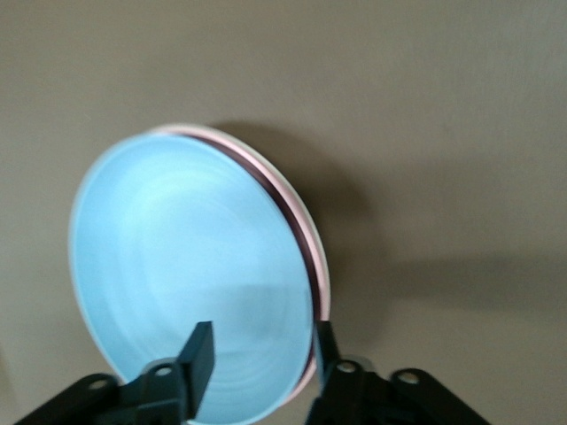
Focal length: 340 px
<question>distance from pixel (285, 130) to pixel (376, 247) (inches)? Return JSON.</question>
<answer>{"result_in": 3.6}</answer>
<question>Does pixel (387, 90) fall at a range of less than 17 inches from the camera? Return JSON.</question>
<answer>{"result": true}</answer>
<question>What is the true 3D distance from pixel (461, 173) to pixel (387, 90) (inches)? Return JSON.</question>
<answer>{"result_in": 2.3}</answer>
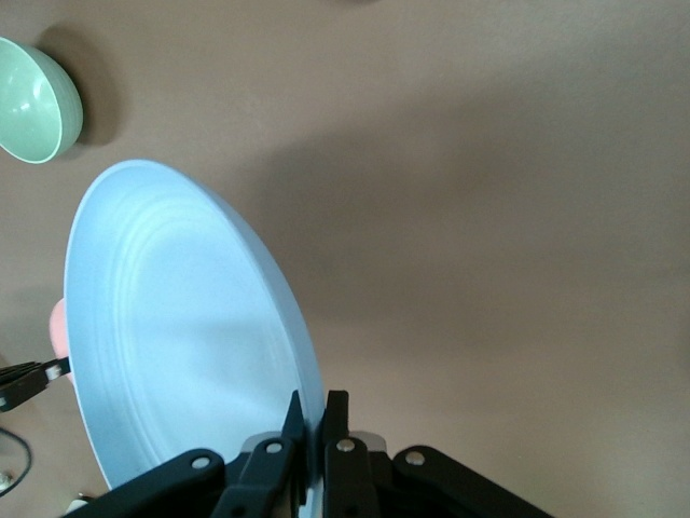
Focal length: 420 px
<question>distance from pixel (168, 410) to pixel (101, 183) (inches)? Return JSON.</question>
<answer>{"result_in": 5.1}</answer>
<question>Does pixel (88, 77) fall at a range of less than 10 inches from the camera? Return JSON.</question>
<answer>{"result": false}</answer>
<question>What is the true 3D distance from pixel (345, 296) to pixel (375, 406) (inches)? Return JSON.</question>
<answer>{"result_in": 6.6}</answer>
